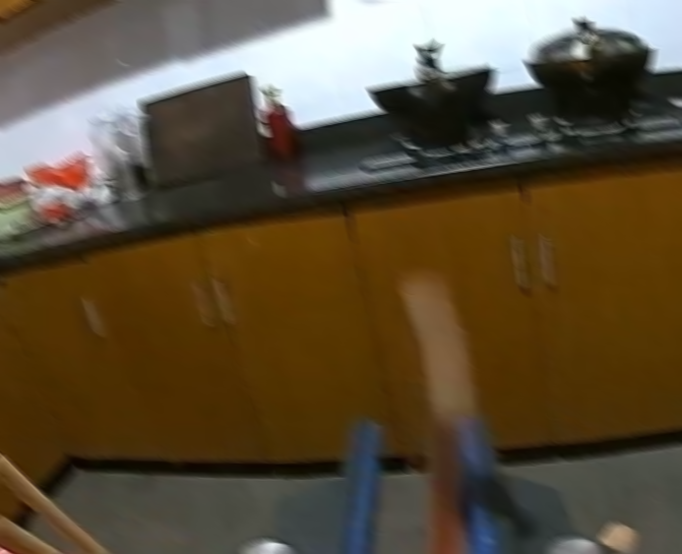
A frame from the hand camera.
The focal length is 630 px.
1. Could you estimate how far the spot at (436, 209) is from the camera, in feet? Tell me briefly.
Looks like 4.4ft.
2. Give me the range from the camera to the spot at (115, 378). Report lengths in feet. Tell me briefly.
5.7ft from the camera.
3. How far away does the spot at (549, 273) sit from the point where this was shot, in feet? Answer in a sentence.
It's about 4.3ft away.
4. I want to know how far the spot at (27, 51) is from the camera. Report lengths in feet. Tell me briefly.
Roughly 7.1ft.
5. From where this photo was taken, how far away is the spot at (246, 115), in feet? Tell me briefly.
6.4ft from the camera.
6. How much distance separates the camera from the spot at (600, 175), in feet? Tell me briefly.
Approximately 4.0ft.
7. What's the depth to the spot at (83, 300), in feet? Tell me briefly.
5.5ft.
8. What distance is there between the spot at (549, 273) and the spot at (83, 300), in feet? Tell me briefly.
Straight line: 4.1ft.
